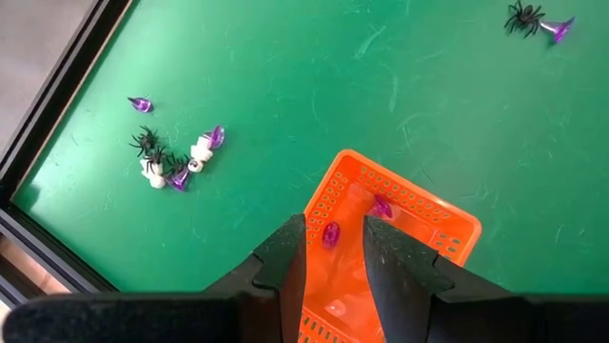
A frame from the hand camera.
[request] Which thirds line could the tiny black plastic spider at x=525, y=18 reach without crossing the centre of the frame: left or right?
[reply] right
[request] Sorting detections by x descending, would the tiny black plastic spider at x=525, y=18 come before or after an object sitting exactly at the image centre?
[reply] before
